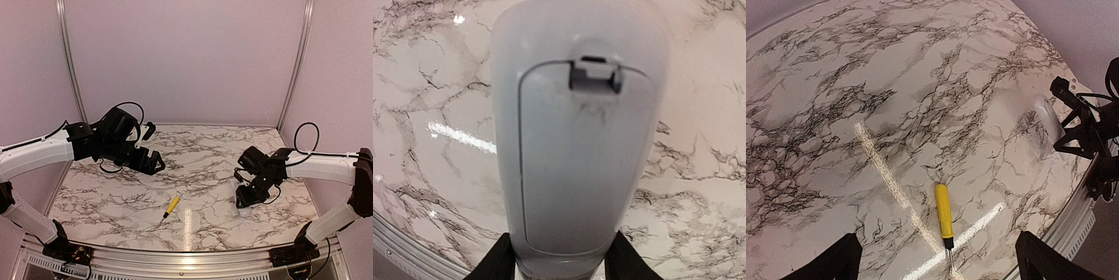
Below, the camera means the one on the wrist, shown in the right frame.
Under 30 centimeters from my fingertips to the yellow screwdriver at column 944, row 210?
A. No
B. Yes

B. Yes

